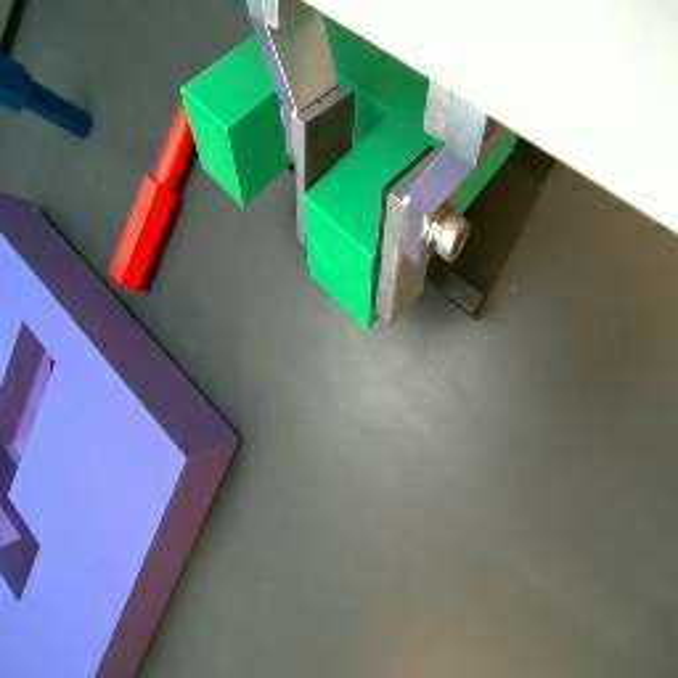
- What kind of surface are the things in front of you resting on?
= They are on a smooth, dark grey surface.
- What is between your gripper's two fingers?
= Part of a green block.
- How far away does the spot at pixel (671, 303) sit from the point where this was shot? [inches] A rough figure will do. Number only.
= 7
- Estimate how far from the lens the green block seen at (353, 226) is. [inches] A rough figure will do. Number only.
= 5
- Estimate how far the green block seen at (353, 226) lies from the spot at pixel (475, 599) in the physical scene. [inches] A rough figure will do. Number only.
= 6
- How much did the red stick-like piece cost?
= I can't tell what the red piece cost from a photo.
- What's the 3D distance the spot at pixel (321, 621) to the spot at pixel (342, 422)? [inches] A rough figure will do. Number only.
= 3
